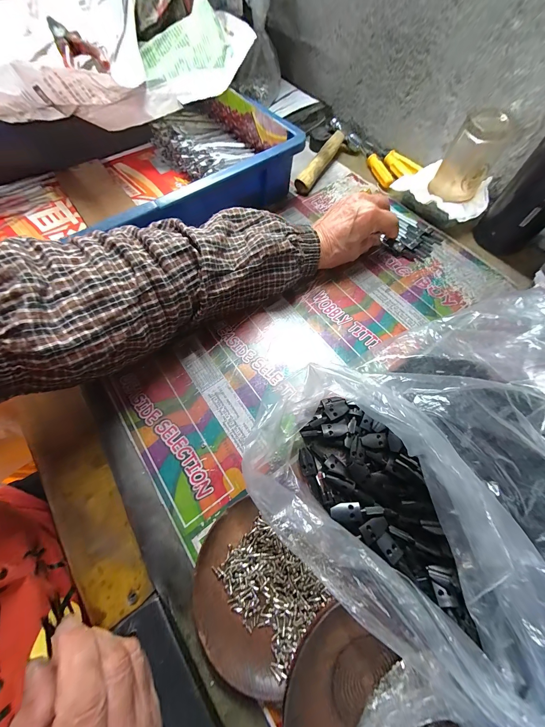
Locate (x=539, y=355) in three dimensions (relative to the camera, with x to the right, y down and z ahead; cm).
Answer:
(22.4, -0.6, 21.3)

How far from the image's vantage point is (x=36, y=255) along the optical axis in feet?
0.601

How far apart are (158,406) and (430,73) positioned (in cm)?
54.1

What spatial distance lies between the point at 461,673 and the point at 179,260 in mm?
333

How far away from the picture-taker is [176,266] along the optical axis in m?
0.223

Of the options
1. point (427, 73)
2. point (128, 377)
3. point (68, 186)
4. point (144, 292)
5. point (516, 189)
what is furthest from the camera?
point (68, 186)

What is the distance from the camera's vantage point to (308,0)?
40.6 cm

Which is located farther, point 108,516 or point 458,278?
point 458,278

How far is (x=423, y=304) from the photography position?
30.7 cm

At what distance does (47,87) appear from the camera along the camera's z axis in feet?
0.987

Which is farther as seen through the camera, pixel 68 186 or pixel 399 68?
pixel 68 186

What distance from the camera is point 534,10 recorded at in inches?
9.87

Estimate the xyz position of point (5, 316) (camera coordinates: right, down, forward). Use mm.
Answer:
(-167, -30, 159)

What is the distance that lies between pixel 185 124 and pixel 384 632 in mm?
623

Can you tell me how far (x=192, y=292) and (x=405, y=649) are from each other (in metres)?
0.293

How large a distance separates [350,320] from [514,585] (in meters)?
0.242

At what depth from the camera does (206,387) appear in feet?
0.869

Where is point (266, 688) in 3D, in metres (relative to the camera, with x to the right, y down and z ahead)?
(-0.004, 0.208, 0.163)

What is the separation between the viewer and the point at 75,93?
1.035 feet

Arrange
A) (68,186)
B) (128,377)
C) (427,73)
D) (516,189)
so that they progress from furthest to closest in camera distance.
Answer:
(68,186), (427,73), (516,189), (128,377)

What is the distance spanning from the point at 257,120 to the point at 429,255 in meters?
0.299

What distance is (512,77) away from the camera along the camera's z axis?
0.930 ft
